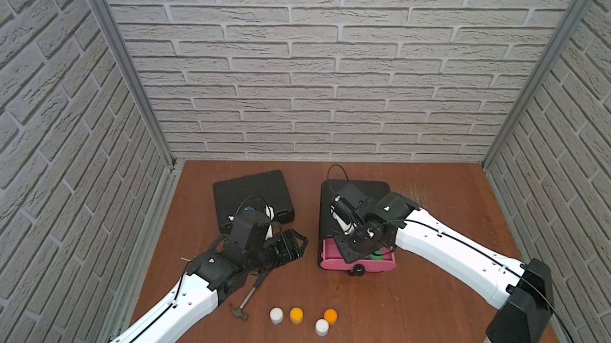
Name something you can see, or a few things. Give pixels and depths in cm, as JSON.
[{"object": "orange paint can", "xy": [330, 315], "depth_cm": 84.4}, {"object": "hammer with black handle", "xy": [240, 312], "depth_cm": 87.2}, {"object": "yellow paint can", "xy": [296, 316], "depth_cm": 85.2}]
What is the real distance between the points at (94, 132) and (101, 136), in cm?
2.7
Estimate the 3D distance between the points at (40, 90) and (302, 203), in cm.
72.3
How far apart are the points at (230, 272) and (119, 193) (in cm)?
59.5
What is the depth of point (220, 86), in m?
1.035
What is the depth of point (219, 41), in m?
0.924
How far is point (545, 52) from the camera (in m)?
0.929
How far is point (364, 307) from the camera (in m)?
0.897
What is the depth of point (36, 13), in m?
0.651
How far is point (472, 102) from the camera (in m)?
1.074
